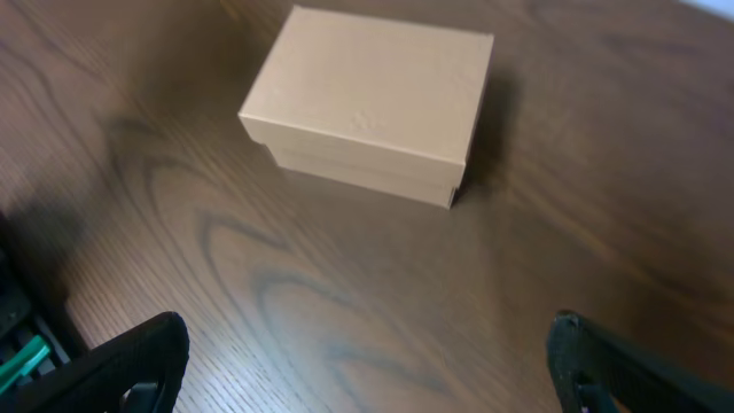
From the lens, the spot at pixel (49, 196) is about 43.5 cm away.
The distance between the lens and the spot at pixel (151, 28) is 52.4 cm.
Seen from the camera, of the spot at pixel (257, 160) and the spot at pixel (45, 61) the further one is the spot at pixel (45, 61).
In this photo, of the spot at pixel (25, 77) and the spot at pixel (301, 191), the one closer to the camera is the spot at pixel (301, 191).
